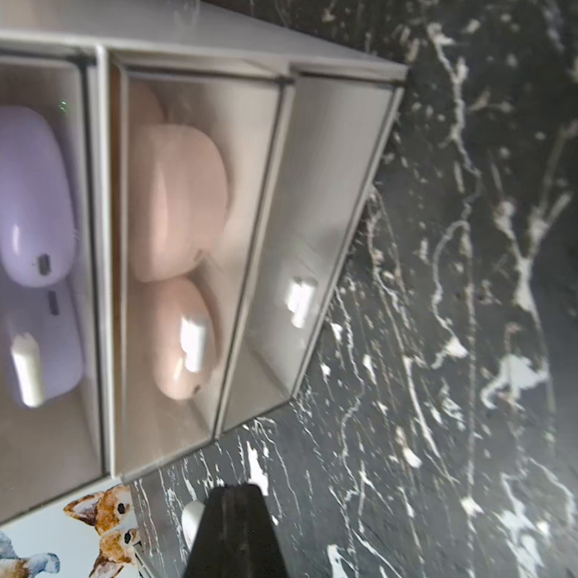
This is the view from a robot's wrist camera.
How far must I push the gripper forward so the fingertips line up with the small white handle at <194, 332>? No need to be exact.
The small white handle at <194, 332> is 2 inches ahead.
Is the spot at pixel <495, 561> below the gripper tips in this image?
Yes.
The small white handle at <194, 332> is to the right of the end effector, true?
No
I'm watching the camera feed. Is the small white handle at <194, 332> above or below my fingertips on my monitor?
The small white handle at <194, 332> appears above the fingertips in the photo.
